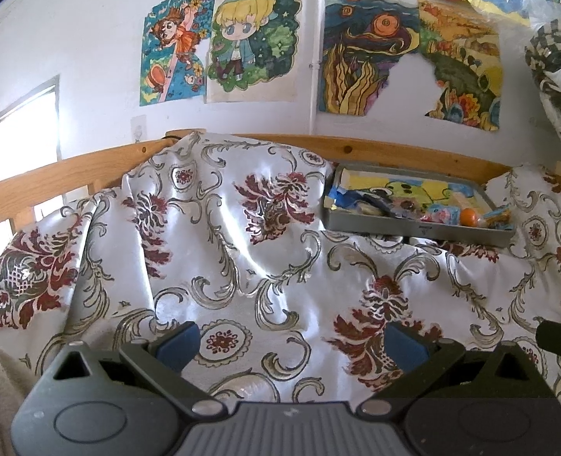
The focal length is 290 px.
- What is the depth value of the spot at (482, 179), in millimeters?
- 608 mm
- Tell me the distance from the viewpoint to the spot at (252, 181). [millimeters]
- 511 mm
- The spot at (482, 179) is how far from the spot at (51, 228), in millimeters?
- 893 mm
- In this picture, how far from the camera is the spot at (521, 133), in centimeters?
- 59.4 cm
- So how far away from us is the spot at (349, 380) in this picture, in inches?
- 10.2 in
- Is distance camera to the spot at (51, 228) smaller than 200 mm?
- no
